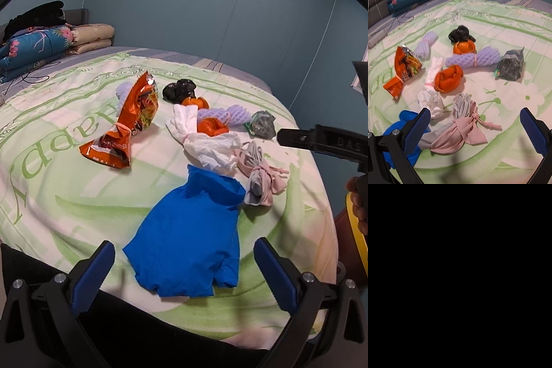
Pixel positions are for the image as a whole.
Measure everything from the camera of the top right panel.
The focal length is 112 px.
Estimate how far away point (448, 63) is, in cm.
25.0
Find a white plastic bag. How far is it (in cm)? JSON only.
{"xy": [430, 98], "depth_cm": 16.9}
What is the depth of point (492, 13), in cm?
50.2
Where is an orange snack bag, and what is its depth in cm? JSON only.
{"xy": [403, 71], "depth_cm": 23.0}
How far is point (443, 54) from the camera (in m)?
0.322
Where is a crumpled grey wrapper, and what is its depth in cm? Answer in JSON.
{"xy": [510, 67], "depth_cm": 21.2}
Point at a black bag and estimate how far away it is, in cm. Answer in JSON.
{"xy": [461, 35], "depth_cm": 31.3}
